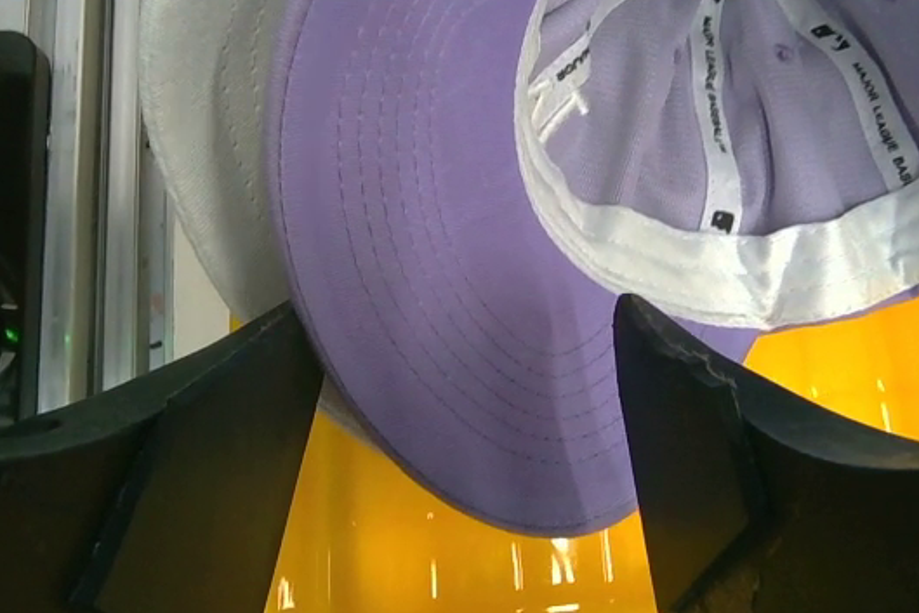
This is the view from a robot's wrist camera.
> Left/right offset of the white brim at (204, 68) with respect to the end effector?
4.4 centimetres left
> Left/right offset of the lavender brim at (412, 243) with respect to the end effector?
1.0 centimetres left
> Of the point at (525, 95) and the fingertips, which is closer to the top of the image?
the point at (525, 95)
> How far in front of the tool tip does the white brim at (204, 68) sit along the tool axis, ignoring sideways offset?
1.4 centimetres
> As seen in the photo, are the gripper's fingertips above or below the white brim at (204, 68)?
below
